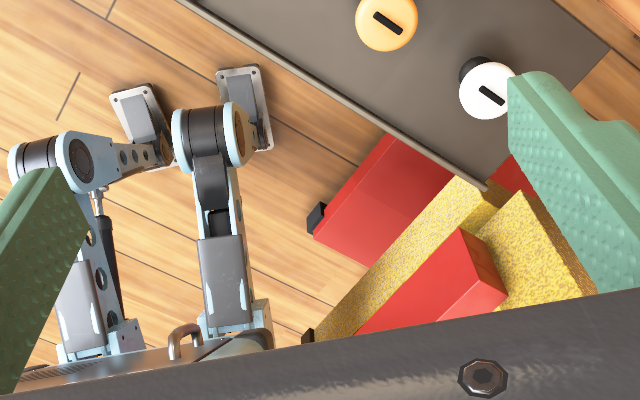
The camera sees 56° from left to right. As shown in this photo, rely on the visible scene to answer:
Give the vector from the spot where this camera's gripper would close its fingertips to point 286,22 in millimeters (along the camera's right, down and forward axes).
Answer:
(-15, -112, 266)

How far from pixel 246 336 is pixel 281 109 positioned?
0.672m

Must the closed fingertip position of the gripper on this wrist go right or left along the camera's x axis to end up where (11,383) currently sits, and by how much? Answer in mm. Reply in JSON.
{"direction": "left", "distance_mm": 51}

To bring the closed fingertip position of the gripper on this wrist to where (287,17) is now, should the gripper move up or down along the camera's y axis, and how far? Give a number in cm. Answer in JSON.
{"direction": "up", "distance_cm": 11.5}

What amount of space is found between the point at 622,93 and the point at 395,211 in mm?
556

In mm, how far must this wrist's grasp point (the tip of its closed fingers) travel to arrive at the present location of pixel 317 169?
1243

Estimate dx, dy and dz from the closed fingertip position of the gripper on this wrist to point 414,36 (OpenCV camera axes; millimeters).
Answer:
(75, -105, 275)

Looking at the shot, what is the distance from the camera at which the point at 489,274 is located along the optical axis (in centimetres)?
75.1

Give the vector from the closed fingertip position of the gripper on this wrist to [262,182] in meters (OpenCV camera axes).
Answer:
(-0.125, -0.030, 1.254)

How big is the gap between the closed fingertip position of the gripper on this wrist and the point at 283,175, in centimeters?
124.9

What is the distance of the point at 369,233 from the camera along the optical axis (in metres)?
1.388

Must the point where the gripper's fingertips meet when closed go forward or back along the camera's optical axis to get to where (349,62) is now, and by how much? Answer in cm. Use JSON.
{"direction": "forward", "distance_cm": 28.4}

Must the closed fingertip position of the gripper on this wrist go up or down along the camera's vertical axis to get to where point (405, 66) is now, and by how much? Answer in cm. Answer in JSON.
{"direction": "up", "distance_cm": 8.6}

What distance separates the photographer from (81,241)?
0.153 metres

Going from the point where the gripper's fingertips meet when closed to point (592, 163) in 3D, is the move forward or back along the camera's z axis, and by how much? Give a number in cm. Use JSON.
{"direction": "back", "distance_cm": 4.5}

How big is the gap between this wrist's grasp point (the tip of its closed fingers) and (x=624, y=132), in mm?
76

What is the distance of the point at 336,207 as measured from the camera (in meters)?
1.358

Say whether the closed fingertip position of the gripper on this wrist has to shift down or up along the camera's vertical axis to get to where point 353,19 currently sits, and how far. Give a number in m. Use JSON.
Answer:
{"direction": "up", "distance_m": 0.114}

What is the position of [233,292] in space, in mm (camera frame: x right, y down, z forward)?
(-120, 129, 841)

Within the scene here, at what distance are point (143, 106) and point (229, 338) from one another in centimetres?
68.7
